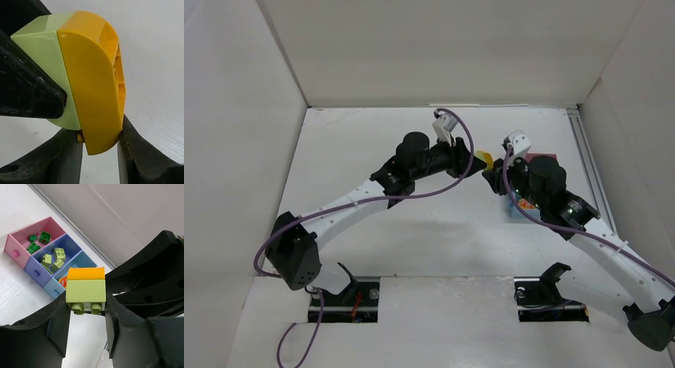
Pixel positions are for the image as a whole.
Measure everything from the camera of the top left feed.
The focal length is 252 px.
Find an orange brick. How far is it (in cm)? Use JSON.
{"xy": [94, 77], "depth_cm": 10.7}
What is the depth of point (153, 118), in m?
0.405
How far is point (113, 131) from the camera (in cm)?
12.4
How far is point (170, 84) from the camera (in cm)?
42.4
